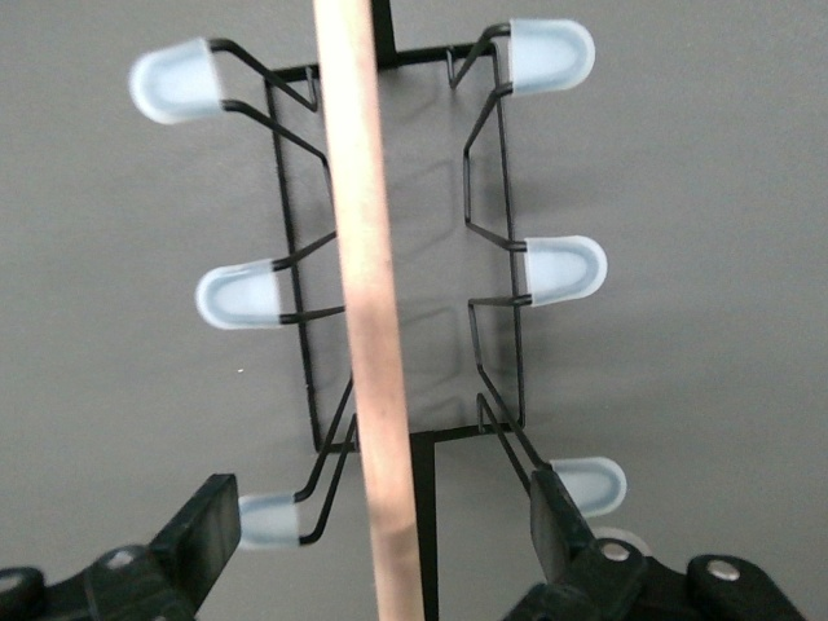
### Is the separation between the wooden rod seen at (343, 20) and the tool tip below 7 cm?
No.

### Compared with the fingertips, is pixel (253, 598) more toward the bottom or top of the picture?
Bottom.

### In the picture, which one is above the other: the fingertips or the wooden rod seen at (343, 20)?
The wooden rod seen at (343, 20).

